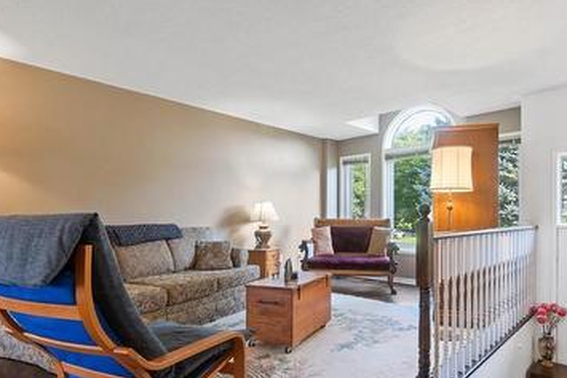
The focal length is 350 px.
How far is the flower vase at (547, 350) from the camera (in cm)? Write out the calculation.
Endpoints: (546, 333), (546, 366)
Actual size ≈ 33.7 cm
Size in the image = 366 - 333 = 33 px
Depth = focal length · actual size / size in the image = 350 · 33.7 / 33 = 357.4 cm
